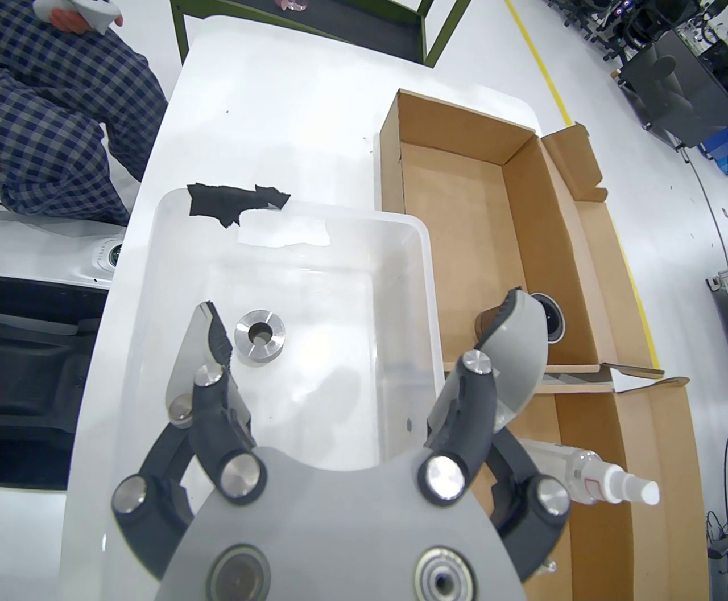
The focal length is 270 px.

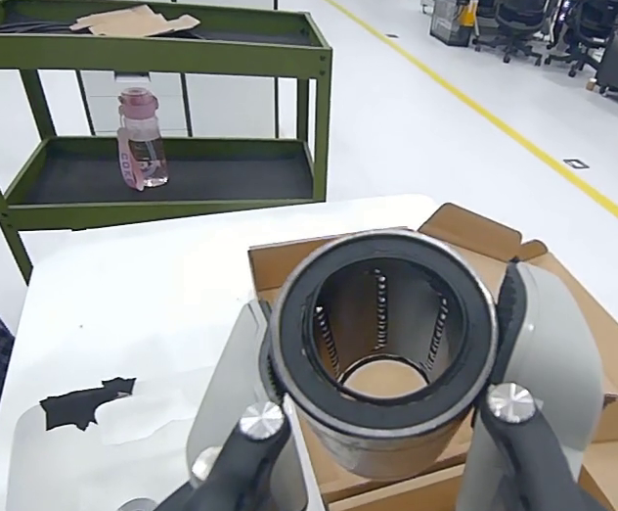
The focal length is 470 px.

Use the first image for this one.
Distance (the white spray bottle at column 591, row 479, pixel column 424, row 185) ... 34.0 centimetres
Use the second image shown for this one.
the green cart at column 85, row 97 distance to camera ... 205.6 centimetres
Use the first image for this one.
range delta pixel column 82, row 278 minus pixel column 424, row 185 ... 6.2 centimetres
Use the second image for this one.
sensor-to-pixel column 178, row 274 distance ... 65.1 centimetres
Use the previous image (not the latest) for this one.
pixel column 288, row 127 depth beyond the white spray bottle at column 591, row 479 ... 16.5 centimetres
